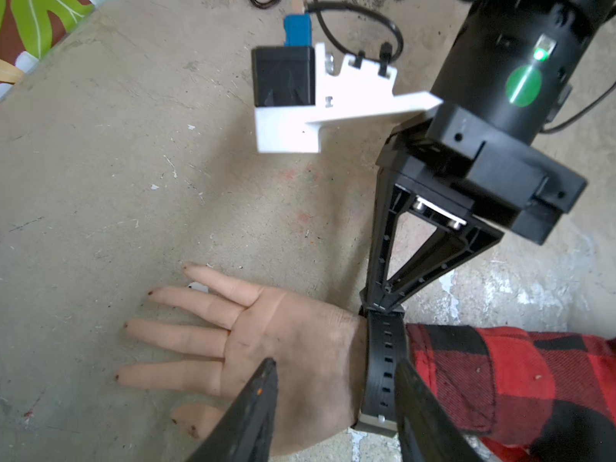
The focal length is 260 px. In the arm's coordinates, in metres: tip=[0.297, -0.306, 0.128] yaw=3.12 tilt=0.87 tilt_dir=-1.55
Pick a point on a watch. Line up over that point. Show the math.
Watch: pixel (386, 359)
Spot straight below the gripper: (343, 362)
Gap right in the picture: about 0.024 m
Gap up in the picture: about 0.002 m
Picture right, in the arm's axes = (cos(yaw), sin(yaw)) = (cos(3.12), sin(3.12)) = (-1.000, 0.022)
Picture up, in the arm's axes = (-sin(yaw), cos(yaw)) = (-0.022, -1.000)
Move = gap right * picture right + gap up * picture up = 0.024 * (-1.000, 0.022) + 0.002 * (-0.022, -1.000) = (-0.024, -0.001) m
New position = tip + move = (0.297, -0.306) + (-0.024, -0.001) = (0.273, -0.307) m
Length of the move = sqrt((-0.024)^2 + (-0.001)^2) = 0.024 m
Lined up already (within 0.02 m)? 0.024 >= 0.02, so no
